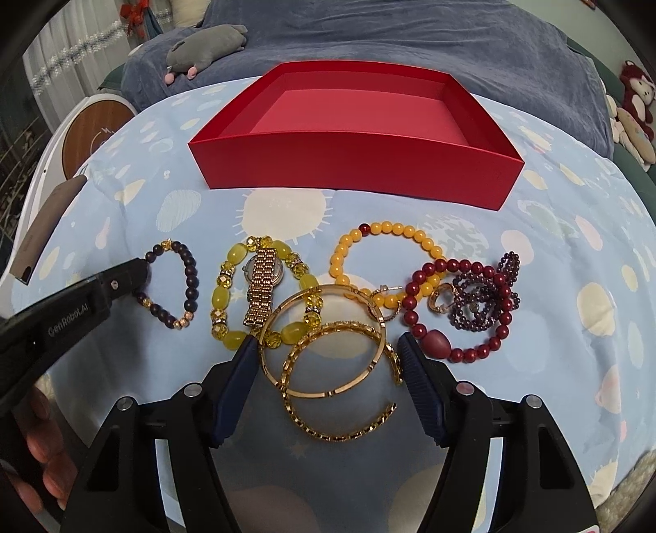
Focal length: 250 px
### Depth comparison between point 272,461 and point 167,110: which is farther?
point 167,110

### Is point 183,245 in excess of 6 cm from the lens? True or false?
true

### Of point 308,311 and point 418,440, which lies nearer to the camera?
point 418,440

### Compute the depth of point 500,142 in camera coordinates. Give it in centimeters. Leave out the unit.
14.7

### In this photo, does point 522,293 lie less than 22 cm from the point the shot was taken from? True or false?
true

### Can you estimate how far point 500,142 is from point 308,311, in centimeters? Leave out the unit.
19.4

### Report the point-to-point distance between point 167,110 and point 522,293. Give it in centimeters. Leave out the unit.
61.6

